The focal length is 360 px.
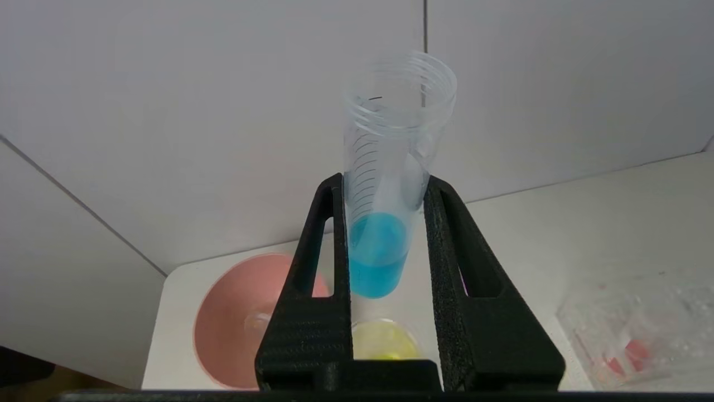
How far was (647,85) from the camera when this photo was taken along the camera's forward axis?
0.403 m

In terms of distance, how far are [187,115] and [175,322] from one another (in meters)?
0.293

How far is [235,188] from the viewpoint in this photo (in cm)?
43.0

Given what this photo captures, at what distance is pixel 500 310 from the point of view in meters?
0.074

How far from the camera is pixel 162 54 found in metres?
0.299

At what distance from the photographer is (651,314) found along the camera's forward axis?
1.270 feet

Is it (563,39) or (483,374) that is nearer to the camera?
(483,374)

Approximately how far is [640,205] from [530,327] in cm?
53.0

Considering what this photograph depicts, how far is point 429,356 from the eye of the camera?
406 millimetres

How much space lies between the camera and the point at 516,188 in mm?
514

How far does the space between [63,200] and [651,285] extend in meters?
0.671

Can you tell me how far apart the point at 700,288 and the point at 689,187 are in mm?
153

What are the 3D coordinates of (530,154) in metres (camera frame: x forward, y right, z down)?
(0.461, 0.228, -0.057)

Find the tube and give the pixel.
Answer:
[379,252]

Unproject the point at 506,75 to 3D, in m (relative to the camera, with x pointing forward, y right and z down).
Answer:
(0.366, 0.156, -0.125)

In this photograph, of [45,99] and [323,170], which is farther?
[323,170]

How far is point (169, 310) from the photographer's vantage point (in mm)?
494

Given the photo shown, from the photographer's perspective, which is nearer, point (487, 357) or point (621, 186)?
point (487, 357)
